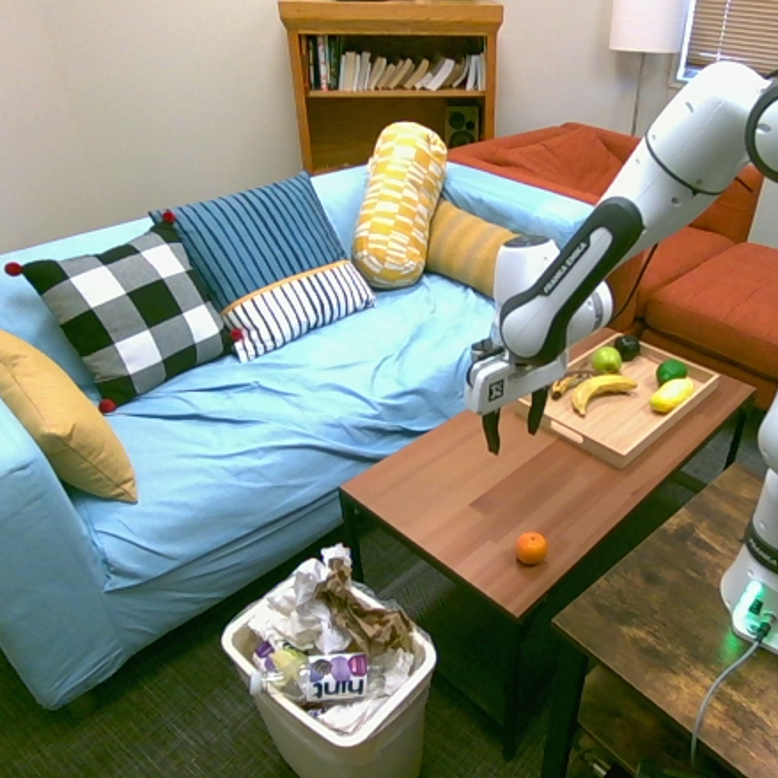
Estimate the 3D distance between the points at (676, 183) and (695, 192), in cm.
2.4
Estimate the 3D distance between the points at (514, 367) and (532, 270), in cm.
16.2
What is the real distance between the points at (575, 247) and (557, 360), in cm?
33.1
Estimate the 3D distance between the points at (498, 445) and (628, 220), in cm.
46.4
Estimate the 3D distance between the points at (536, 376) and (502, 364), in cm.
8.7
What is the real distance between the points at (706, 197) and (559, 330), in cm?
22.7
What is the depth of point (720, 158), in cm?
73.8
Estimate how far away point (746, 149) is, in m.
0.737
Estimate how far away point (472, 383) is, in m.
1.042
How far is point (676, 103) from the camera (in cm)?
74.4
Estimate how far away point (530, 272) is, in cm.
97.7
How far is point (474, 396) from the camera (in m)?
1.049
